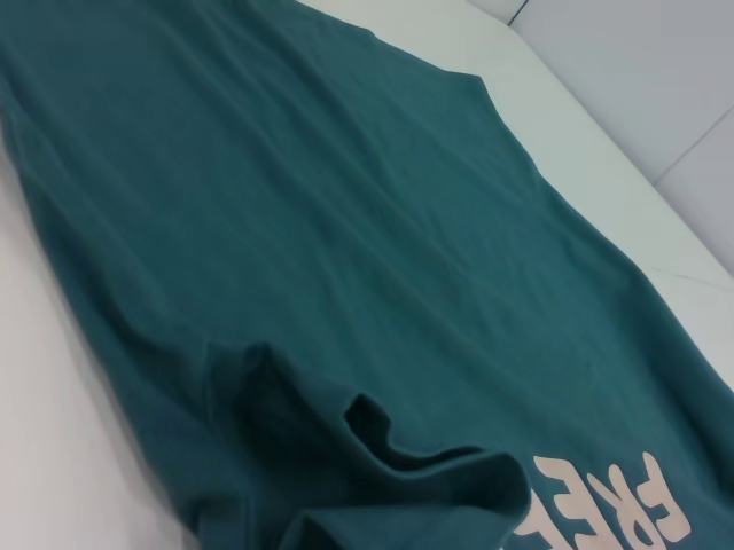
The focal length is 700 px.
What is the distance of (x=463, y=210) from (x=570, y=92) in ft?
2.133

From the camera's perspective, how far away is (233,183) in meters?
0.356

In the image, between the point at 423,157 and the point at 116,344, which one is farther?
the point at 423,157

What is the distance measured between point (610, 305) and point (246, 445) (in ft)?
1.229

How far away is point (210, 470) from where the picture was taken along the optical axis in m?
0.223

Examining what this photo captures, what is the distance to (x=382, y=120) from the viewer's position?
534 mm

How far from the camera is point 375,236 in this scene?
1.321 feet

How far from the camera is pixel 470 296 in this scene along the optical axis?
0.417 meters

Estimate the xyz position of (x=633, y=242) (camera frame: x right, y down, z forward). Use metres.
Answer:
(0.275, -0.038, 0.707)

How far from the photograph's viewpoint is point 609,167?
2.866ft

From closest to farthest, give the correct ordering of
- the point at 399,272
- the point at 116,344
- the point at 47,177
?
the point at 116,344 → the point at 47,177 → the point at 399,272

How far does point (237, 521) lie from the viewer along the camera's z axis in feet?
0.700

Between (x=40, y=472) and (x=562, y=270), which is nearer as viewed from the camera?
(x=40, y=472)

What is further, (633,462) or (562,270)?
(562,270)

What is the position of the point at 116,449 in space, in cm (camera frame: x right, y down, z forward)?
(-7.5, 5.2, 21.7)

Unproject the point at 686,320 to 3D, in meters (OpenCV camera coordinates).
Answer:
(0.291, 0.036, 0.629)

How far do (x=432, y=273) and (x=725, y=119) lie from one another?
672 mm

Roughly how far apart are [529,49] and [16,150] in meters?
0.965

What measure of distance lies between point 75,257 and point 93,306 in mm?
24

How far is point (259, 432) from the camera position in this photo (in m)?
0.244

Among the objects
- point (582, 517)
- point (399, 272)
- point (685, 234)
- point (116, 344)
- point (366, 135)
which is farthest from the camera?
point (685, 234)

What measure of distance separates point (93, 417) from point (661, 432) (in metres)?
0.349

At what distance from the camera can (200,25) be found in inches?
18.12
